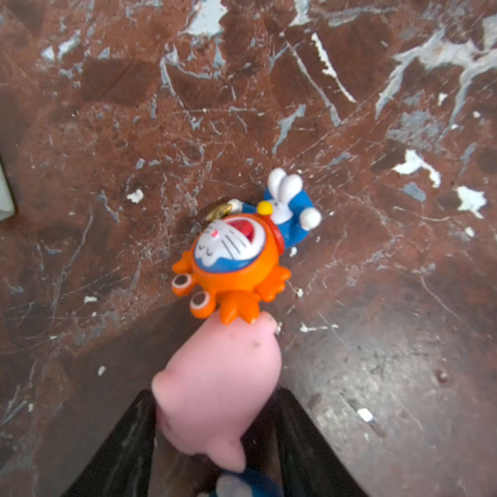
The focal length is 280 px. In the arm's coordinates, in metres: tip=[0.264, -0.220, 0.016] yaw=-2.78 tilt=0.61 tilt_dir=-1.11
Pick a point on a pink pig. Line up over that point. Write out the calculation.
Pink pig: pixel (214, 387)
Going straight down, the gripper lands at: (212, 408)
Error right in the image ≈ 0.002 m
Error up in the image ≈ 0.011 m
Image right, in the arm's axes = (cos(yaw), sin(yaw)) = (cos(-2.78), sin(-2.78)) = (-0.935, -0.354)
Image up, in the arm's axes = (-sin(yaw), cos(yaw)) = (0.354, -0.935)
Move = error right × image right + error up × image up = 0.002 × (-0.935, -0.354) + 0.011 × (0.354, -0.935) = (0.002, -0.011) m
Target = tip + move = (0.264, -0.220) + (0.002, -0.011) = (0.266, -0.231) m
Distance to move = √(0.002² + (-0.011)²) = 0.011 m
Already lined up (within 0.02 m)? 0.011 < 0.02, so yes
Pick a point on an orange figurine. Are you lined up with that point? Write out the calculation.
Orange figurine: pixel (231, 261)
Going straight down, the gripper lands at: (212, 408)
Error right in the image ≈ 0.007 m
Error up in the image ≈ 0.044 m
Image right, in the arm's axes = (cos(yaw), sin(yaw)) = (cos(-2.78), sin(-2.78)) = (-0.935, -0.354)
Image up, in the arm's axes = (-sin(yaw), cos(yaw)) = (0.354, -0.935)
Move = error right × image right + error up × image up = 0.007 × (-0.935, -0.354) + 0.044 × (0.354, -0.935) = (0.009, -0.044) m
Target = tip + move = (0.264, -0.220) + (0.009, -0.044) = (0.273, -0.264) m
Distance to move = √(0.009² + (-0.044)²) = 0.045 m
Lined up (within 0.02 m)? 0.045 ≥ 0.02, so no
